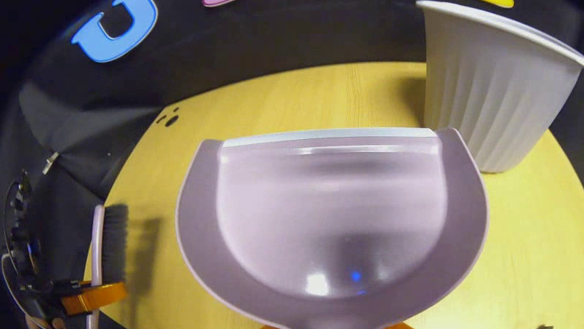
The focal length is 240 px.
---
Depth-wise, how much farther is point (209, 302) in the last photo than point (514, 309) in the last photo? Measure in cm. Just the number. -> 9.5
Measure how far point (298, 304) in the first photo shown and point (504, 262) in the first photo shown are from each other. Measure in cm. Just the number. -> 19.4
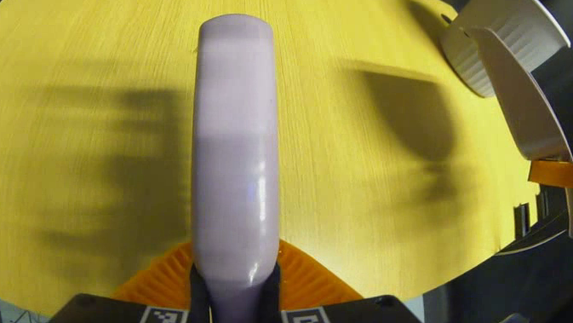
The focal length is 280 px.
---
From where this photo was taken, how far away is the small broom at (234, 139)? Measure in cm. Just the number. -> 10.9
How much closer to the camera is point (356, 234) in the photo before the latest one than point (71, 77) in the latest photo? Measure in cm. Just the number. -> 6.2
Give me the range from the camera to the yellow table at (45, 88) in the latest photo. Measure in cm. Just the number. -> 18.5
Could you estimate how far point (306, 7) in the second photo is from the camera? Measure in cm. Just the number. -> 35.9
